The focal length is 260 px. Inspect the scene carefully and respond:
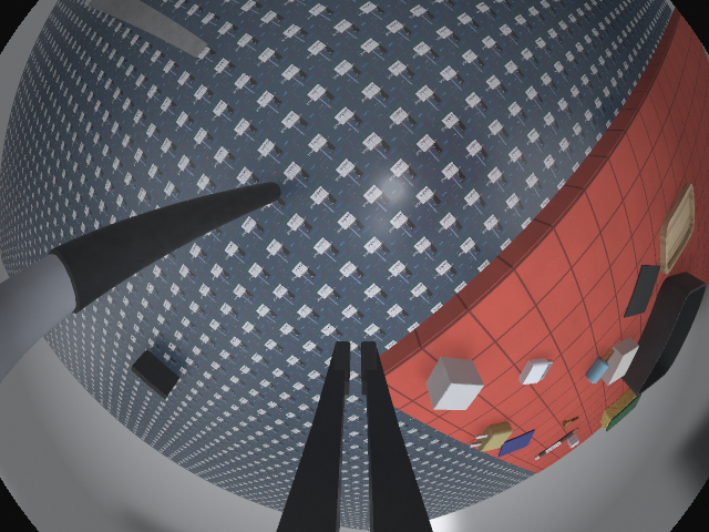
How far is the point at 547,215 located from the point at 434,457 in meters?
2.52

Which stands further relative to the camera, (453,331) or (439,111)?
(439,111)

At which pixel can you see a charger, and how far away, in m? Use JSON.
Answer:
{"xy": [598, 367], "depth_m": 0.207}

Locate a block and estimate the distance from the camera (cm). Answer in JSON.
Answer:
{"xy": [453, 384], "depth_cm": 17.5}

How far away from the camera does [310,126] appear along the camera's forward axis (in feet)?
3.06

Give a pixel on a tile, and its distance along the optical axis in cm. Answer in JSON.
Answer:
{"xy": [516, 443], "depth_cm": 28.0}

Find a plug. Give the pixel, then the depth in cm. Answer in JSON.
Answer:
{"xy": [535, 370], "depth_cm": 20.4}

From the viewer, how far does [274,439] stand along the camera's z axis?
1724 millimetres

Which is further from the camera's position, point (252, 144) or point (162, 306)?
point (162, 306)

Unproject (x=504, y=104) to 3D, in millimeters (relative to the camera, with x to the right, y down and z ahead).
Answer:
(677, -727, 860)

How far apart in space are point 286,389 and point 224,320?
591mm

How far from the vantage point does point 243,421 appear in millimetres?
1647

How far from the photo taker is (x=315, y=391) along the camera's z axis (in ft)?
4.80

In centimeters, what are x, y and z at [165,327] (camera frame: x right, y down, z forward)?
(-123.0, 40.0, 132.4)

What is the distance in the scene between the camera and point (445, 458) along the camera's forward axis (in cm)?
185.8

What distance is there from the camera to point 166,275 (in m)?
1.19

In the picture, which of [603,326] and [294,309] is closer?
[603,326]

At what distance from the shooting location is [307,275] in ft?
3.85

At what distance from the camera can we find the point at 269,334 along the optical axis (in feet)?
4.27

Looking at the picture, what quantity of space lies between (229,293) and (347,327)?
0.63m

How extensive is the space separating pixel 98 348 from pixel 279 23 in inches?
115.76

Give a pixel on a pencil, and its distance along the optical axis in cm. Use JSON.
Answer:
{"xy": [555, 444], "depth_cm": 30.0}
